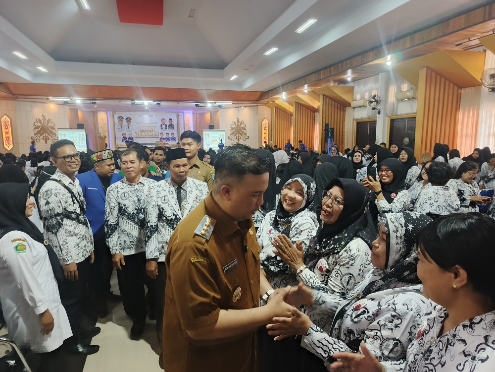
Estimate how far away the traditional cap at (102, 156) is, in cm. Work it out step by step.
Edges: (90, 159), (112, 152)
Real size ≈ 20.8 cm
Apparent size = √((112 - 90)² + (159 - 152)²) = 23 px
Focal length ≈ 330 px
Depth = focal length × real size / apparent size = 330 × 20.8 / 23 = 298.4 cm
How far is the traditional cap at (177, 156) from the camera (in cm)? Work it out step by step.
Edges: (164, 159), (186, 154)
Real size ≈ 16.9 cm
Apparent size = √((186 - 164)² + (159 - 154)²) = 23 px
Depth = focal length × real size / apparent size = 330 × 16.9 / 23 = 242.5 cm
